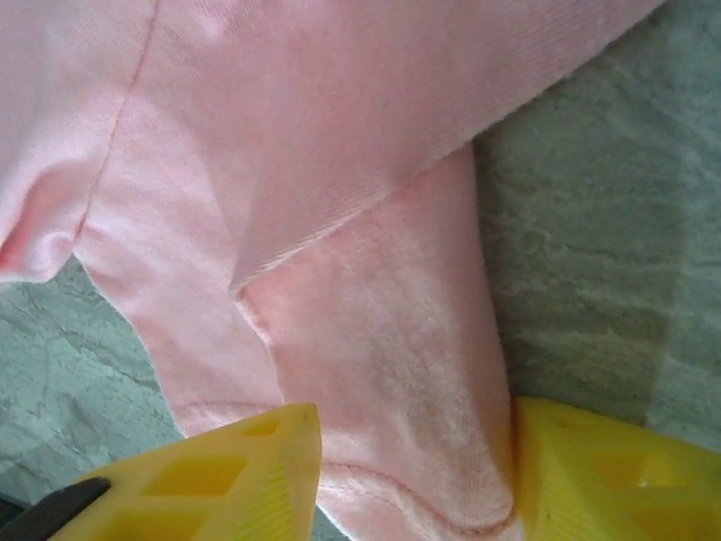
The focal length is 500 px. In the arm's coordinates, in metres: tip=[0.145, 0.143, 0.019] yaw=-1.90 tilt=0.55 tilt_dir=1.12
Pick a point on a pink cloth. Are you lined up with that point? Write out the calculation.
Pink cloth: at (243, 107)
Spot straight below the gripper: (415, 423)
Error right in the picture: about -0.039 m
Error up in the picture: about 0.056 m
Picture right, in the arm's axes = (cos(yaw), sin(yaw)) = (cos(-1.90), sin(-1.90)) = (-0.323, -0.946)
Picture up, in the arm's axes = (-sin(yaw), cos(yaw)) = (0.946, -0.323)
Move = error right * picture right + error up * picture up = -0.039 * (-0.323, -0.946) + 0.056 * (0.946, -0.323) = (0.066, 0.019) m
New position = tip + move = (0.145, 0.143) + (0.066, 0.019) = (0.211, 0.162) m
Length of the move = sqrt(0.066^2 + 0.019^2) = 0.069 m
Lined up (within 0.02 m)? 0.069 >= 0.02, so no
